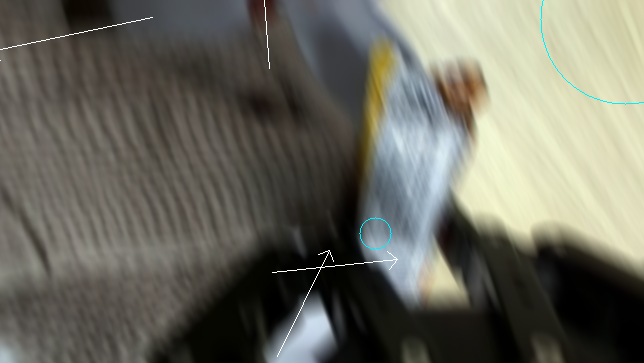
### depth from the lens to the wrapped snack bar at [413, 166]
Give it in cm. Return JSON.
{"value_cm": 13.0}

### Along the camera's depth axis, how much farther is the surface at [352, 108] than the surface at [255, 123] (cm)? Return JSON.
{"value_cm": 6.5}

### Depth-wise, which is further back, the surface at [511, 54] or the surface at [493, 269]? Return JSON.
{"value": "surface at [511, 54]"}

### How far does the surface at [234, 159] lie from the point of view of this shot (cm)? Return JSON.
{"value_cm": 12.2}

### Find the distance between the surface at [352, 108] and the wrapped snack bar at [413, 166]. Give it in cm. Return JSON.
{"value_cm": 6.9}

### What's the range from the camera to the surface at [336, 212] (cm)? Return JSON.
{"value_cm": 14.5}

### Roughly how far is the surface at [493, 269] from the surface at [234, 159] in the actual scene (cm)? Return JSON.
{"value_cm": 8.4}

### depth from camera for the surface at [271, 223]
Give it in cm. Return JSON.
{"value_cm": 13.5}

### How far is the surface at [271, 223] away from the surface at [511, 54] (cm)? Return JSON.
{"value_cm": 15.5}

